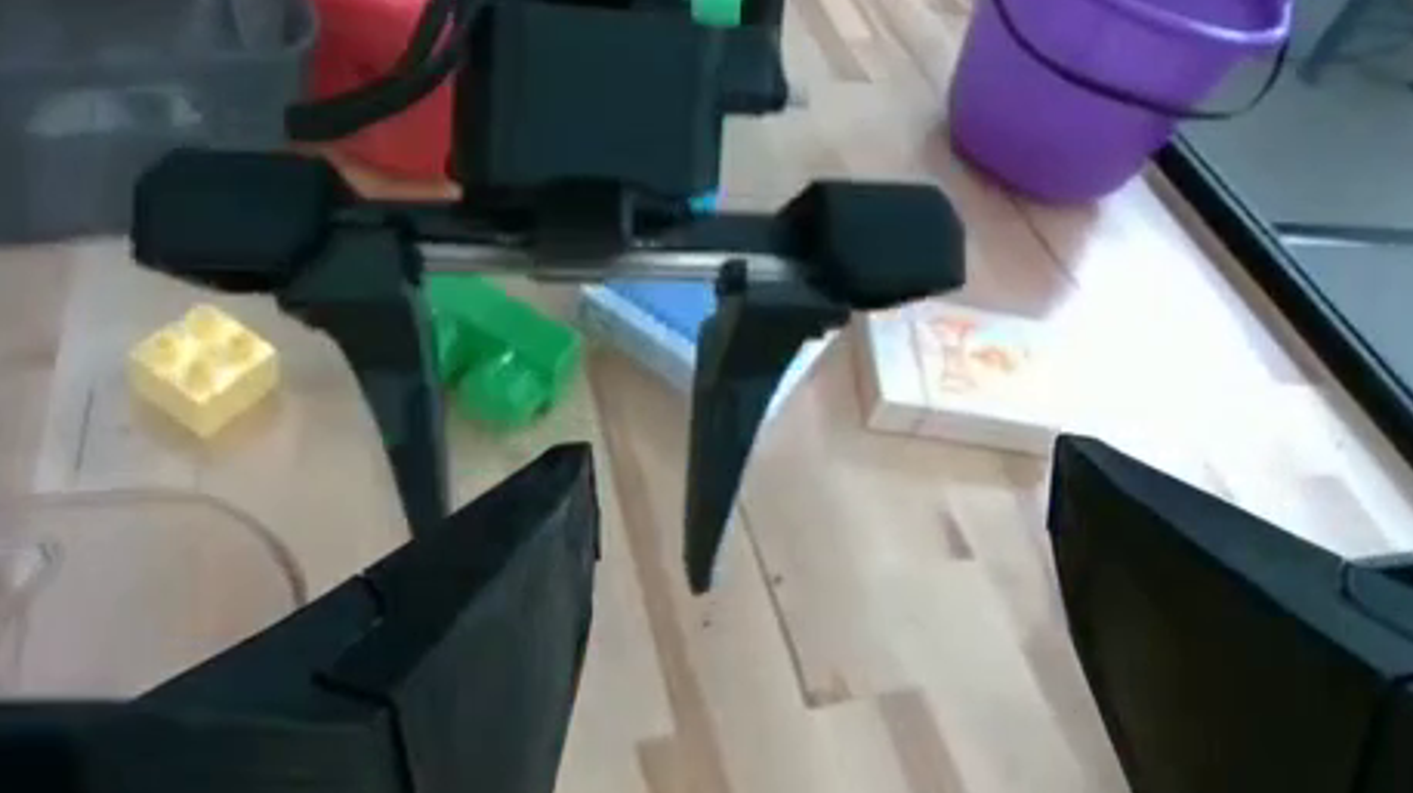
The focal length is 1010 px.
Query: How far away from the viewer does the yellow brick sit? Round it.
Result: 32 centimetres
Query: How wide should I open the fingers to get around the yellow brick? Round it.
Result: 3 centimetres
